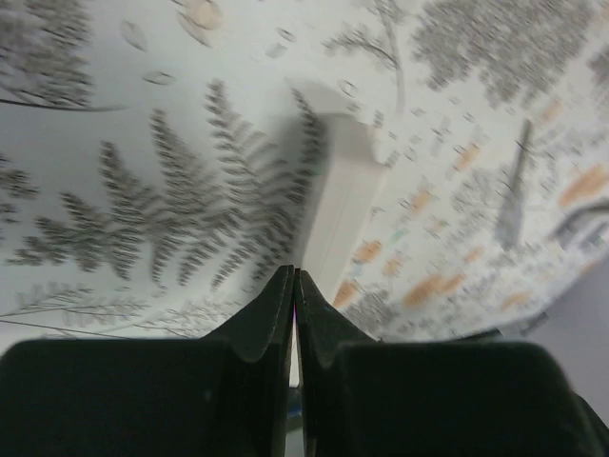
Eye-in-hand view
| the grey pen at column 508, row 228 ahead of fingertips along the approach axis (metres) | 0.122 |
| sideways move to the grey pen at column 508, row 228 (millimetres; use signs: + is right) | 179 |
